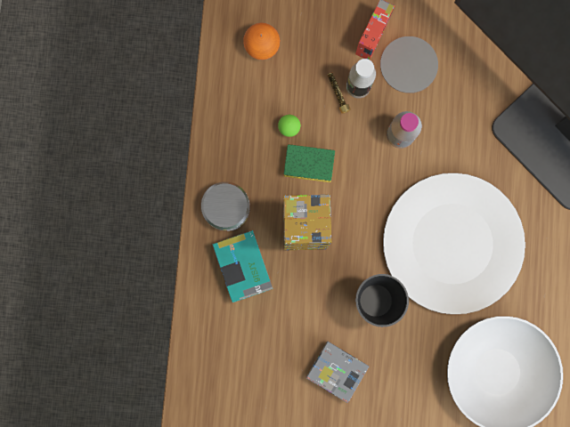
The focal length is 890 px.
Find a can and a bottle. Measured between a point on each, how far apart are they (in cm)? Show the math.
Can: at (225, 205), depth: about 156.4 cm
Bottle: at (361, 78), depth: about 151.1 cm
Difference in the image plane: about 31.7 cm
Depth difference = 156.4 - 151.1 = 5.3 cm
Total distance = sqrt(difference in the image plane^2 + depth difference^2) = sqrt(31.7^2 + 5.3^2) = 32.1 cm
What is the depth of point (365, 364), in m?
1.544
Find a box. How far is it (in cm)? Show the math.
Pixel: (307, 221)
Edges: (284, 222), (331, 221)
Span in the image = sqrt((331 - 284)^2 + (222 - 221)^2) = 47 px
True span: about 7.3 cm
Distance from the camera = focal length * true span / span in the image = 890 * 7.3 / 47 = 138.2 cm
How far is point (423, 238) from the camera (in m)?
1.590
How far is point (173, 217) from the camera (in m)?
2.547
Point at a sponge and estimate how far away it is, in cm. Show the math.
Pixel: (309, 163)
Edges: (286, 160), (332, 166)
Span in the image = sqrt((332 - 286)^2 + (166 - 160)^2) = 46 px
True span: about 8.2 cm
Distance from the camera = focal length * true span / span in the image = 890 * 8.2 / 46 = 158.7 cm
